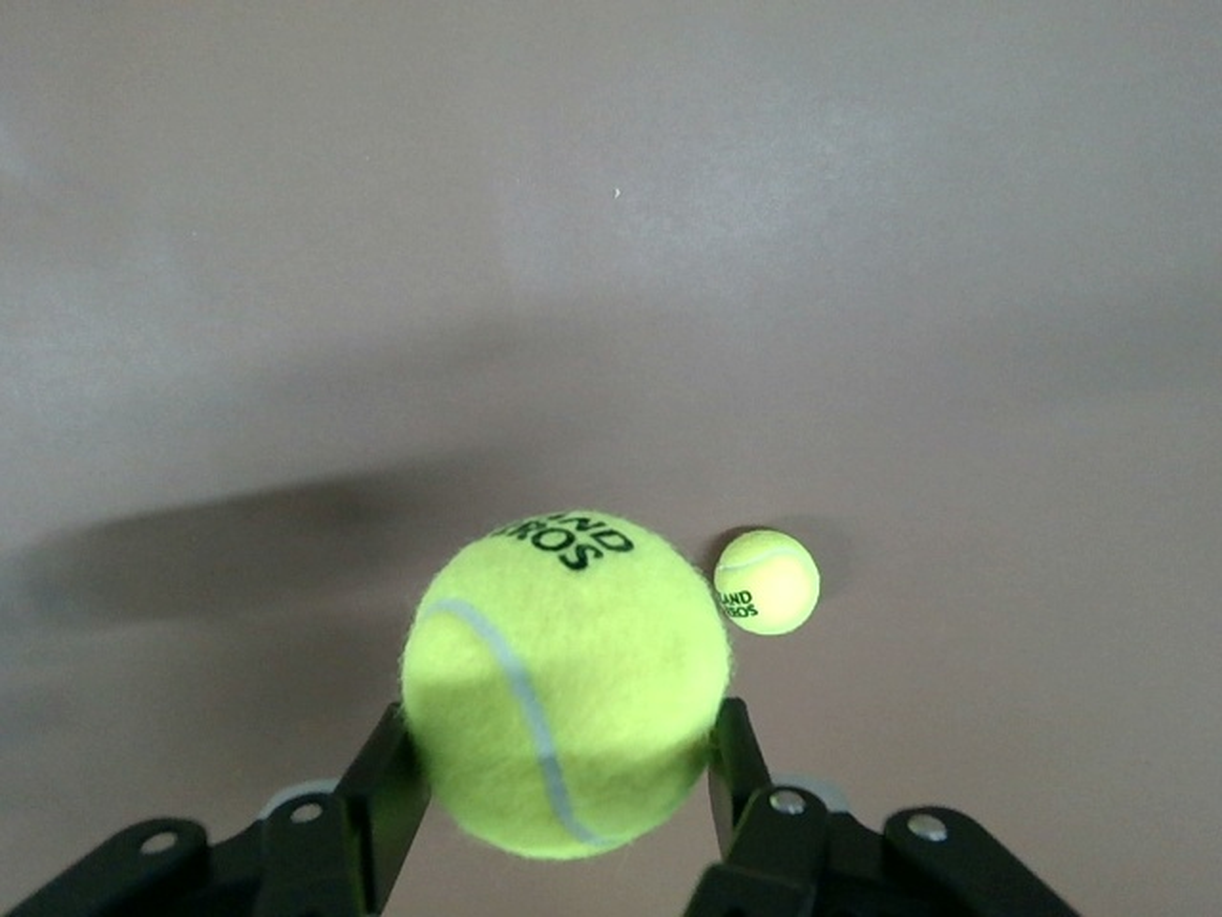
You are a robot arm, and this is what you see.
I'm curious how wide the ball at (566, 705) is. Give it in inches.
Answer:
2.5 in
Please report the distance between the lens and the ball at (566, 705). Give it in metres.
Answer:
0.126 m
